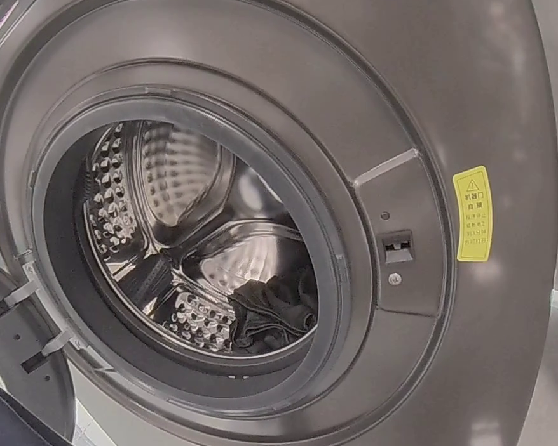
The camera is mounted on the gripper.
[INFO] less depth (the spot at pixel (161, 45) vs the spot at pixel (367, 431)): The spot at pixel (161, 45).
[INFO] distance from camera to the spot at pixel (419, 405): 23 centimeters.
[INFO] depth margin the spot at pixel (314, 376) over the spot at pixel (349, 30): 9 centimeters.
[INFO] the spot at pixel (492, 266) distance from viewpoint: 18 centimeters.
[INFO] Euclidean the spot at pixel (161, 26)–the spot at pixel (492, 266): 24 centimeters.
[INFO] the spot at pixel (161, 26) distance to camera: 19 centimeters.
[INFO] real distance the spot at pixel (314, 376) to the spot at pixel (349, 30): 25 centimeters.
